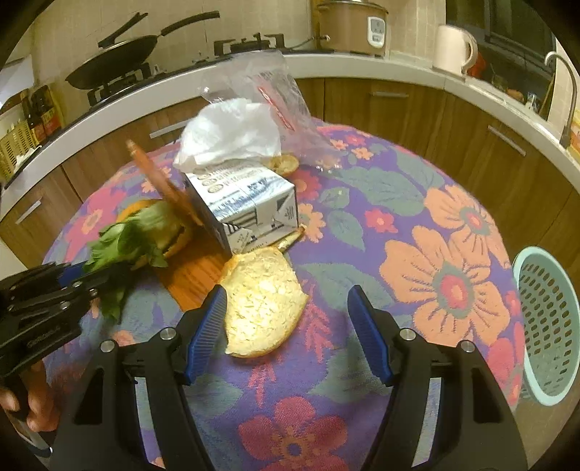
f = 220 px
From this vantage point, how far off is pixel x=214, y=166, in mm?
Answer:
The camera is 166 millimeters from pixel x=214, y=166.
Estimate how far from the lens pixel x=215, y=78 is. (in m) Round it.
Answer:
About 0.15 meters.
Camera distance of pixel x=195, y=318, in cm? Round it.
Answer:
The camera is 8 centimeters from pixel x=195, y=318.
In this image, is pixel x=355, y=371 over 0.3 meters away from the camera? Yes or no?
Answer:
no
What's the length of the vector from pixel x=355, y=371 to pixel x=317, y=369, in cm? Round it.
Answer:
The distance is about 2 centimeters.
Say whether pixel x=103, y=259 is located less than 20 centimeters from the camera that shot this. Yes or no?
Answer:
yes
